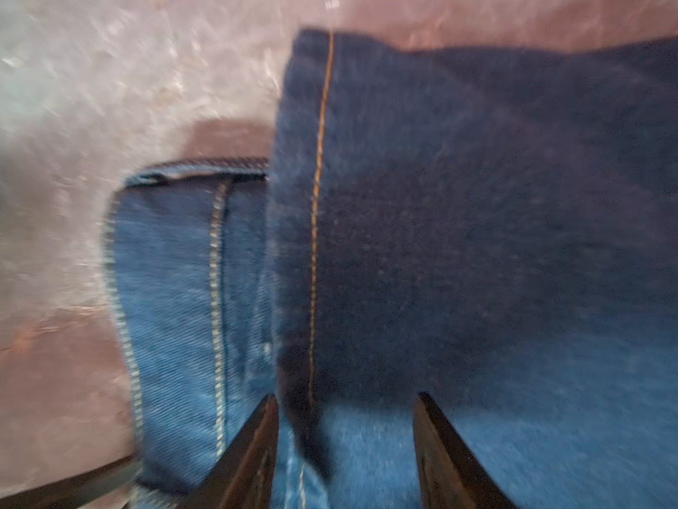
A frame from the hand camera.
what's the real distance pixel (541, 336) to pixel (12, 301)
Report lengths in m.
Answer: ~0.266 m
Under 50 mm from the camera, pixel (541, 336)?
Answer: no
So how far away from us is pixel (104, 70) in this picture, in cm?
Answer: ~14.5 cm
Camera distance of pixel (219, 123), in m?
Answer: ~0.139 m
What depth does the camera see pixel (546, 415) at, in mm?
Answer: ~108 mm
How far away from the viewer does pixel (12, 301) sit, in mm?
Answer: ~164 mm
